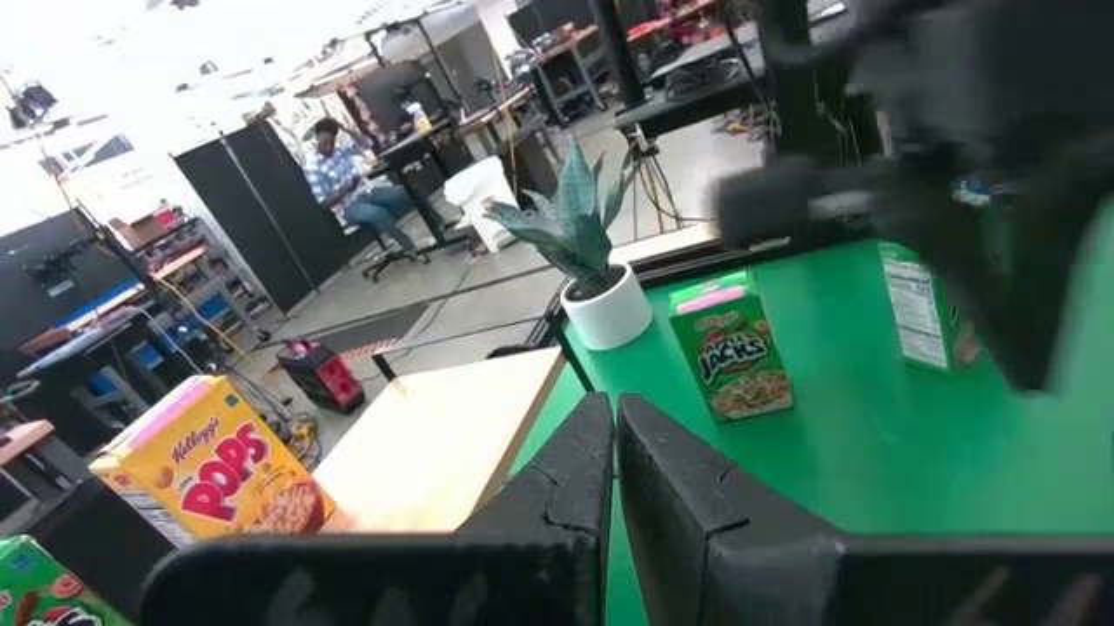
Is the green carton near (937, 339) farther from the right or left edge of the photo?
left
From the viewpoint of someone looking out from the camera, is the yellow cereal box near (199, 466) on their right or left?
left
